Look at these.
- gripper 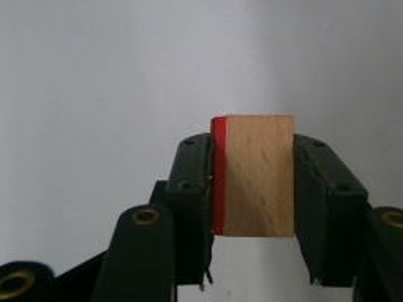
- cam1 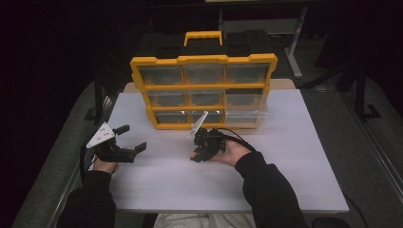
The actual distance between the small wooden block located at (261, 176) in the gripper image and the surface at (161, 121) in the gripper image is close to 0.094 m.
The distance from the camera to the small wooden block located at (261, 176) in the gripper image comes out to 0.082 m.
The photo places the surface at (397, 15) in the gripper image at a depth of 0.163 m.
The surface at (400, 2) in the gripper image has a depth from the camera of 0.164 m.
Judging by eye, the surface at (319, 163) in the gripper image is 0.076 m from the camera.
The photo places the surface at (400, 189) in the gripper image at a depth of 0.148 m.
